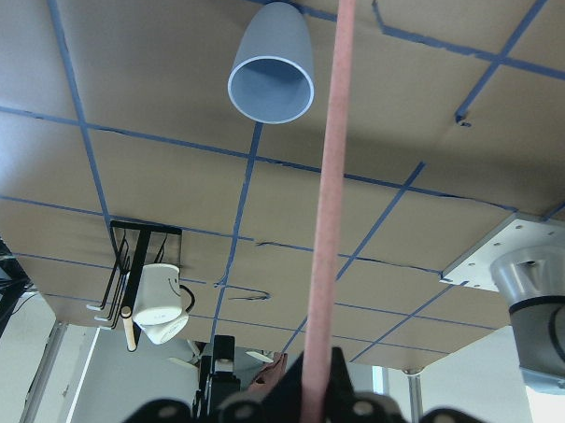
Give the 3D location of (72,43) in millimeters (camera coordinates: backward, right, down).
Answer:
(-493, -239, -192)

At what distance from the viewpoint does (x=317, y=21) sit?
45.0cm

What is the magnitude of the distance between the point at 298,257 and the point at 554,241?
45.8cm

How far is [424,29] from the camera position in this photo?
1.460ft

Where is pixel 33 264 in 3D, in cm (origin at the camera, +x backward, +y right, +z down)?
(-100.5, -57.9, 12.4)

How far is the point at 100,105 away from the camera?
569 mm

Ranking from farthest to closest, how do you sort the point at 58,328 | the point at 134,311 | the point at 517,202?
1. the point at 58,328
2. the point at 134,311
3. the point at 517,202

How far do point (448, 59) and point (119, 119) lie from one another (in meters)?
0.423

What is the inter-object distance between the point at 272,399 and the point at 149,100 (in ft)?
1.666

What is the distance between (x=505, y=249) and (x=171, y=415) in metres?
0.784

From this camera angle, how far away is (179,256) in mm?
911

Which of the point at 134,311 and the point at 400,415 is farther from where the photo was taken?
the point at 134,311

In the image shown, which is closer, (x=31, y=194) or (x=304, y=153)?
(x=304, y=153)

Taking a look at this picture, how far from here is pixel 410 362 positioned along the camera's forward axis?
143.8cm

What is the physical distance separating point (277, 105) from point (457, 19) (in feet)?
0.662

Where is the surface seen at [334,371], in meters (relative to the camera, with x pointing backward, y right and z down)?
(-0.136, 0.016, 0.050)

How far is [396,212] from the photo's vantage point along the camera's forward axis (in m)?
0.721

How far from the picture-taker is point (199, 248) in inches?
34.54

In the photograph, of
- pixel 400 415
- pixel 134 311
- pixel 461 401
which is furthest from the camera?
pixel 461 401

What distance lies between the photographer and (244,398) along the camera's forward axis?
0.377 feet

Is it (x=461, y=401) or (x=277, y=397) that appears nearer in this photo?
(x=277, y=397)

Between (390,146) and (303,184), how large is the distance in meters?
0.151

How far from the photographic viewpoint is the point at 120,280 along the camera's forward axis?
84.2 cm
